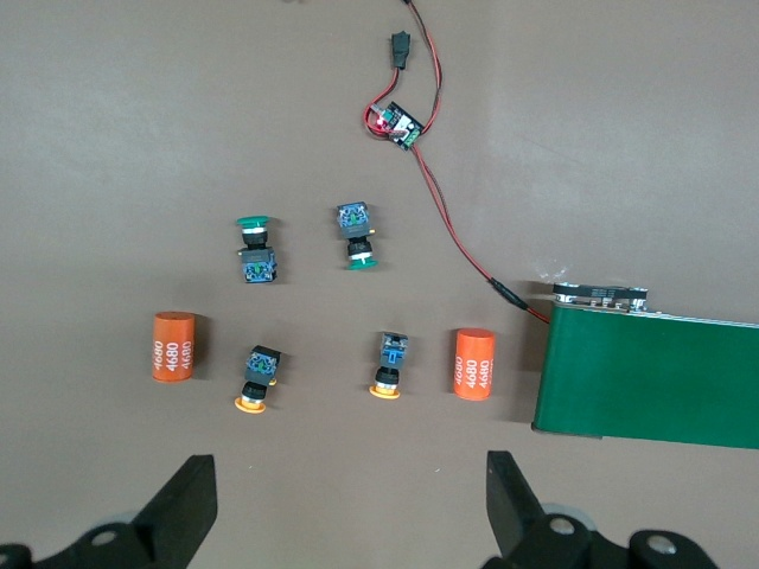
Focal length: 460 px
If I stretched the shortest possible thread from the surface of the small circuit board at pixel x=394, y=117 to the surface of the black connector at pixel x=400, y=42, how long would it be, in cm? 3.7 cm.
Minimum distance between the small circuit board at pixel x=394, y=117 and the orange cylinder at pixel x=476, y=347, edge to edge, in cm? 22.4 cm.
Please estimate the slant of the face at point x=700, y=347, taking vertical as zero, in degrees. 89 deg.
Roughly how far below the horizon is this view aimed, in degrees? 81 deg.
